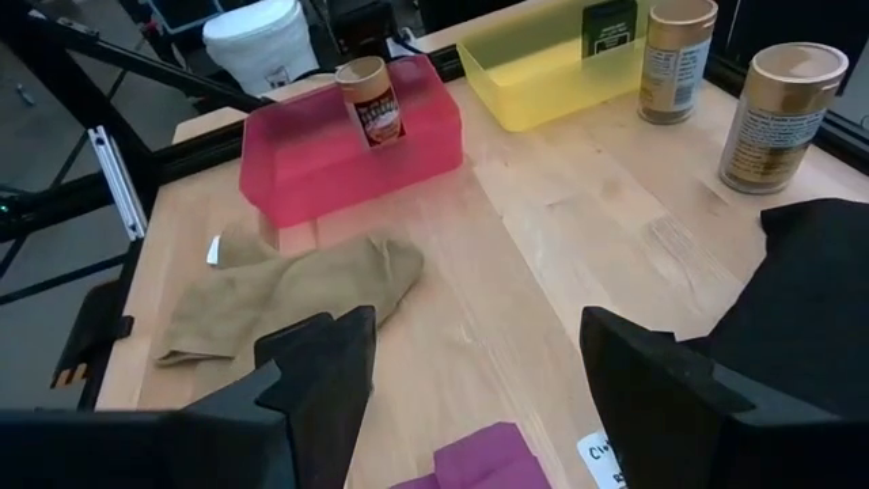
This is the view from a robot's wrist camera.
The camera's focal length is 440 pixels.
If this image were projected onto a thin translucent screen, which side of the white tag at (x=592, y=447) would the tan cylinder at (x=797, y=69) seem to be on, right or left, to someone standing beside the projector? right
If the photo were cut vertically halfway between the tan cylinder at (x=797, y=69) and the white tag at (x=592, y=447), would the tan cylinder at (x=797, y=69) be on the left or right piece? right
